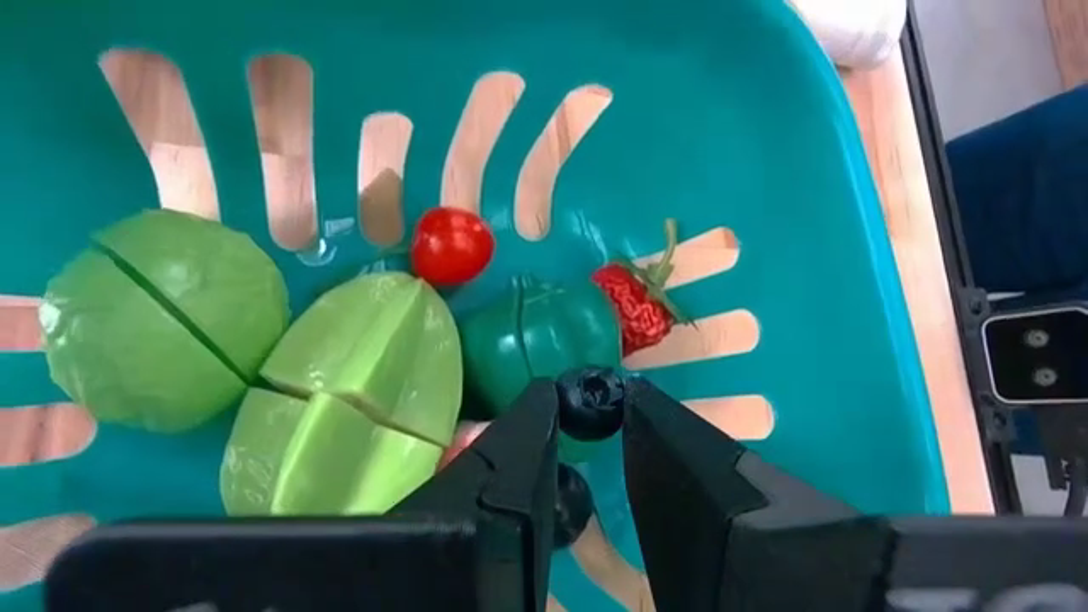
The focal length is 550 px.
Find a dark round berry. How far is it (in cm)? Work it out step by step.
Position in the image: (592, 396)
Edges: (590, 368), (590, 441)
Span in pixels = 441 − 368 = 73 px
Actual span ≈ 1.4 cm
Depth = focal length × actual span ÷ span in pixels = 550 × 1.4 ÷ 73 = 10.5 cm
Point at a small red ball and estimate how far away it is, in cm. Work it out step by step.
Position in the image: (453, 243)
Edges: (412, 248), (493, 248)
Span in pixels = 493 − 412 = 81 px
Actual span ≈ 2.5 cm
Depth = focal length × actual span ÷ span in pixels = 550 × 2.5 ÷ 81 = 17.0 cm
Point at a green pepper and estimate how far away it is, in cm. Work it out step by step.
Position in the image: (531, 340)
Edges: (464, 363), (611, 305)
Span in pixels = √((611 − 464)² + (363 − 305)²) = 158 px
Actual span ≈ 4.5 cm
Depth = focal length × actual span ÷ span in pixels = 550 × 4.5 ÷ 158 = 15.7 cm
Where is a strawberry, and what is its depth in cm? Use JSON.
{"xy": [633, 306], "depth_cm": 17.1}
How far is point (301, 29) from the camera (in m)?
0.114
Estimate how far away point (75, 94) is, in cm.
11.1
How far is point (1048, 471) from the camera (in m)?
0.271
